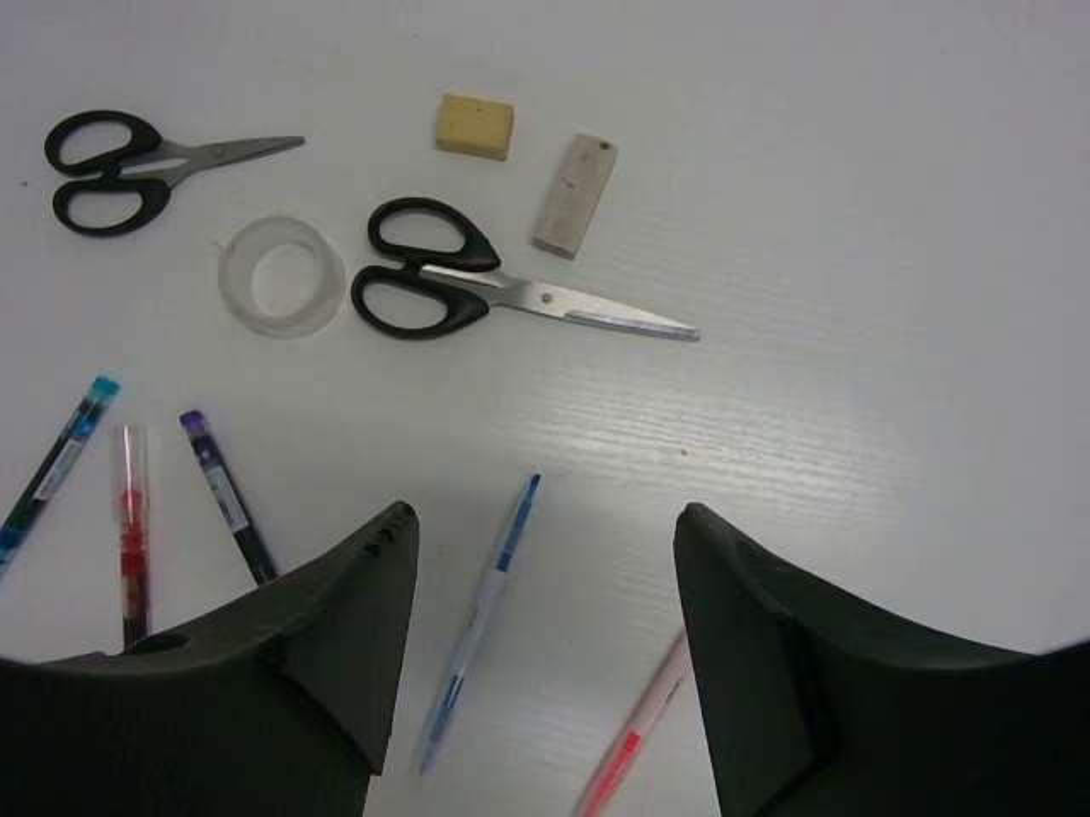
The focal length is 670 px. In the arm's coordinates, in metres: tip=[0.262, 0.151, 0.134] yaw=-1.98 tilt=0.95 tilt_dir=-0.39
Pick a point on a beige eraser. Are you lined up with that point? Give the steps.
Beige eraser: at (474, 126)
Going straight down, the gripper lands at: (556, 501)
Gap right in the image ≈ -0.035 m
Gap up in the image ≈ 0.168 m
Image right, in the arm's axes = (cos(yaw), sin(yaw)) = (cos(-1.98), sin(-1.98)) = (-0.398, -0.917)
Image up, in the arm's axes = (-sin(yaw), cos(yaw)) = (0.917, -0.398)
Move = gap right × image right + gap up × image up = -0.035 × (-0.398, -0.917) + 0.168 × (0.917, -0.398) = (0.168, -0.035) m
Target = tip + move = (0.262, 0.151) + (0.168, -0.035) = (0.430, 0.116) m
Distance to move = √(0.168² + (-0.035)²) = 0.172 m
Lined up (within 0.02 m)? 0.172 ≥ 0.02, so no
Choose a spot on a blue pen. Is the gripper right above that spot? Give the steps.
Blue pen: at (489, 591)
Going straight down, the gripper lands at: (556, 501)
Gap right in the image ≈ -0.029 m
Gap up in the image ≈ -0.039 m
Image right, in the arm's axes = (cos(yaw), sin(yaw)) = (cos(-1.98), sin(-1.98)) = (-0.398, -0.917)
Image up, in the arm's axes = (-sin(yaw), cos(yaw)) = (0.917, -0.398)
Move = gap right × image right + gap up × image up = -0.029 × (-0.398, -0.917) + (-0.039) × (0.917, -0.398) = (-0.024, 0.042) m
Target = tip + move = (0.262, 0.151) + (-0.024, 0.042) = (0.238, 0.193) m
Distance to move = √((-0.024)² + 0.042²) = 0.048 m
Lined up (within 0.02 m)? 0.048 ≥ 0.02, so no
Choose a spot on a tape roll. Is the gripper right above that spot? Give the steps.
Tape roll: at (278, 230)
Going straight down, the gripper lands at: (556, 501)
Gap right in the image ≈ -0.122 m
Gap up in the image ≈ 0.120 m
Image right, in the arm's axes = (cos(yaw), sin(yaw)) = (cos(-1.98), sin(-1.98)) = (-0.398, -0.917)
Image up, in the arm's axes = (-sin(yaw), cos(yaw)) = (0.917, -0.398)
Move = gap right × image right + gap up × image up = -0.122 × (-0.398, -0.917) + 0.120 × (0.917, -0.398) = (0.159, 0.064) m
Target = tip + move = (0.262, 0.151) + (0.159, 0.064) = (0.421, 0.215) m
Distance to move = √(0.159² + 0.064²) = 0.171 m
Lined up (within 0.02 m)? 0.171 ≥ 0.02, so no
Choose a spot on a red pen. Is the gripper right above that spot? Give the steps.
Red pen: at (130, 438)
Going straight down, the gripper lands at: (556, 501)
Gap right in the image ≈ -0.187 m
Gap up in the image ≈ 0.030 m
Image right, in the arm's axes = (cos(yaw), sin(yaw)) = (cos(-1.98), sin(-1.98)) = (-0.398, -0.917)
Image up, in the arm's axes = (-sin(yaw), cos(yaw)) = (0.917, -0.398)
Move = gap right × image right + gap up × image up = -0.187 × (-0.398, -0.917) + 0.030 × (0.917, -0.398) = (0.102, 0.160) m
Target = tip + move = (0.262, 0.151) + (0.102, 0.160) = (0.364, 0.311) m
Distance to move = √(0.102² + 0.160²) = 0.190 m
Lined up (within 0.02 m)? 0.190 ≥ 0.02, so no
